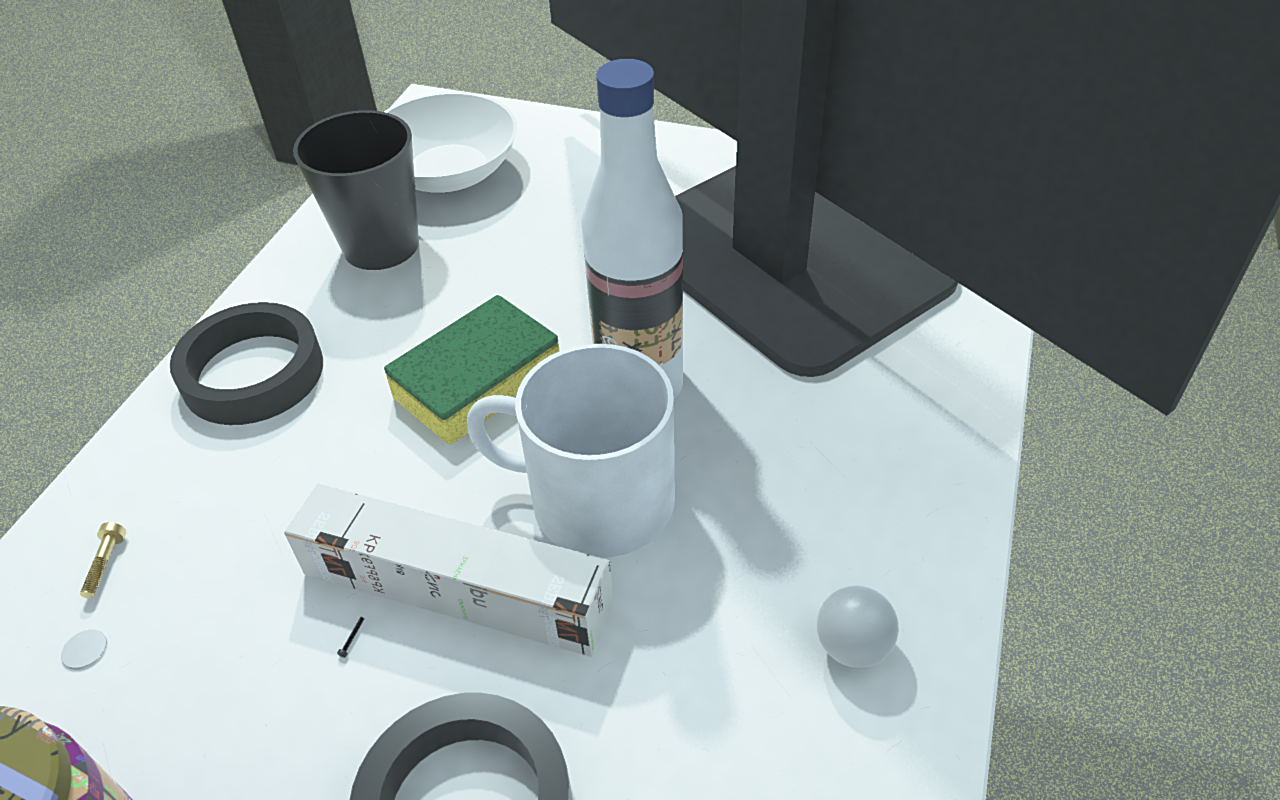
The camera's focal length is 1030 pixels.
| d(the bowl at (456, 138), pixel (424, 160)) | 3.7 cm |
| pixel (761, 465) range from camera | 65.2 cm |
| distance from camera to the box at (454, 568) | 55.4 cm |
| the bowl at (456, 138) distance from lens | 90.7 cm |
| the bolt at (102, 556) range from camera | 60.8 cm |
